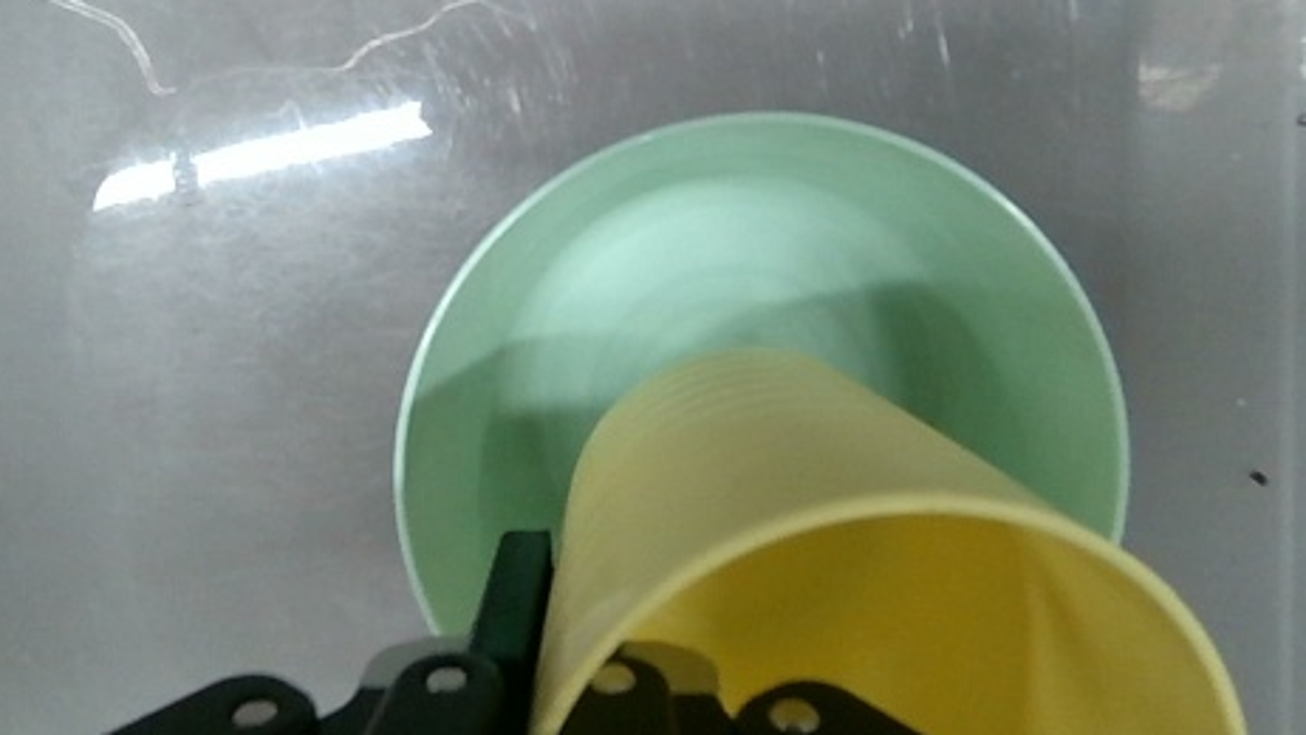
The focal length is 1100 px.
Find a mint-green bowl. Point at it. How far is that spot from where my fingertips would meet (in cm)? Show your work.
Where the fingertips would meet: at (556, 641), depth ≈ 16.4 cm
Mint-green bowl: at (821, 236), depth ≈ 22.0 cm
Ahead = object depth - fingertip depth = 22.0 - 16.4 = 5.6 cm
Right of the fingertips ≈ 5.0 cm
Down from the fingertips ≈ -6.0 cm
Distance = sqrt(ahead^2 + right^2 + down^2) = sqrt(5.6^2 + 5.0^2 + (-6.0)^2) = 9.6 cm
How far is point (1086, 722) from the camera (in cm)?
15.2
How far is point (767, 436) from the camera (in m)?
0.148
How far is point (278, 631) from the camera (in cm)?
23.1
